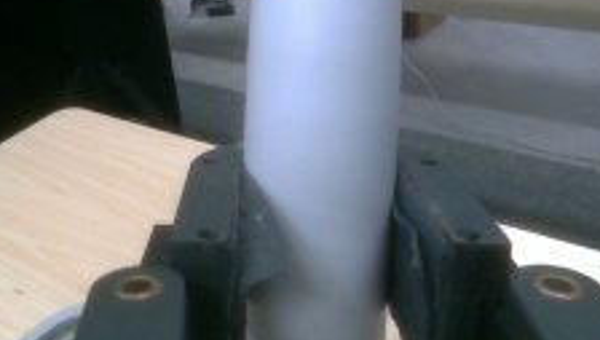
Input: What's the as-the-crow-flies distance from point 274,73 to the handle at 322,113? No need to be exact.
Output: 1 cm
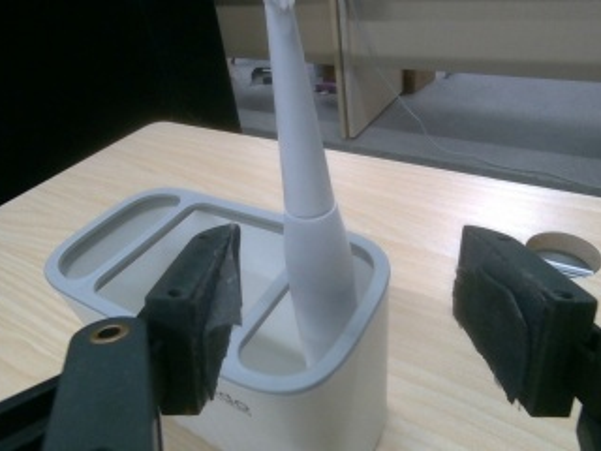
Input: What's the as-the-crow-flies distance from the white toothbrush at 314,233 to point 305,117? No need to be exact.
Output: 4 cm
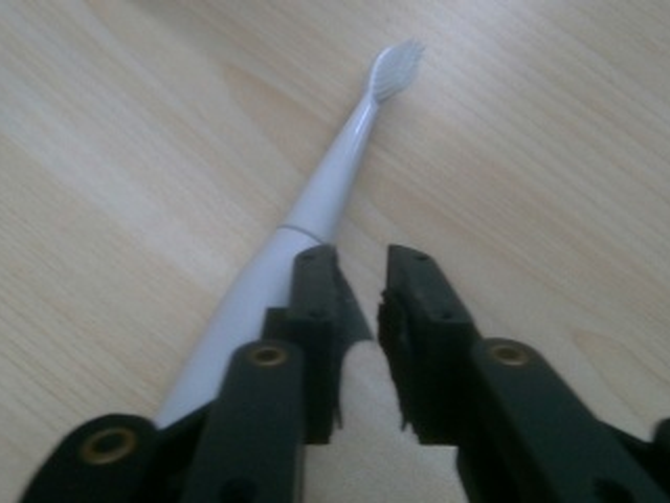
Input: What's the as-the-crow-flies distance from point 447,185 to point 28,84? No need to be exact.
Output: 14 cm
